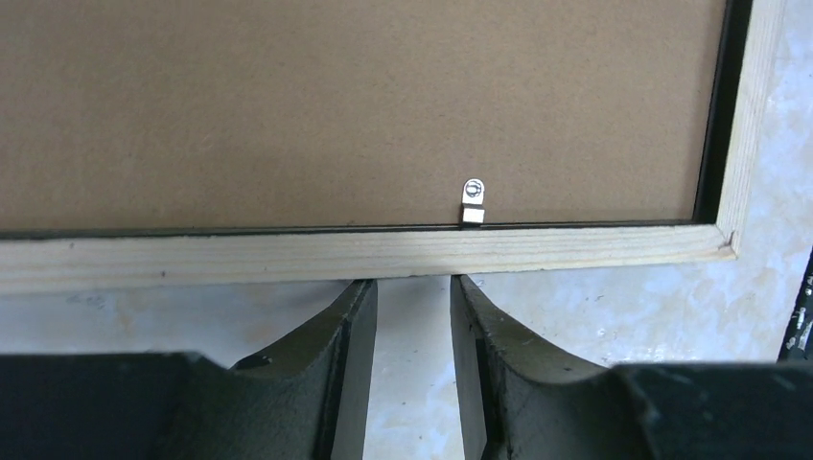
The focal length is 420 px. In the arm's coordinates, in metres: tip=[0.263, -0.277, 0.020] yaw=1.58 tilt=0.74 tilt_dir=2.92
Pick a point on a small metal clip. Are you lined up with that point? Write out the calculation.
Small metal clip: at (473, 216)
Spot straight below the gripper: (409, 278)
Offset right in the image ≈ 0.021 m
Offset up in the image ≈ 0.024 m
Image right, in the arm's axes = (cos(yaw), sin(yaw)) = (cos(1.58), sin(1.58)) = (-0.009, 1.000)
Image up, in the arm's axes = (-sin(yaw), cos(yaw)) = (-1.000, -0.009)
Move = offset right × image right + offset up × image up = 0.021 × (-0.009, 1.000) + 0.024 × (-1.000, -0.009) = (-0.024, 0.021) m
New position = tip + move = (0.263, -0.277) + (-0.024, 0.021) = (0.239, -0.256) m
Length of the move = √((-0.024)² + 0.021²) = 0.032 m
Lined up (within 0.02 m)? 0.032 ≥ 0.02, so no
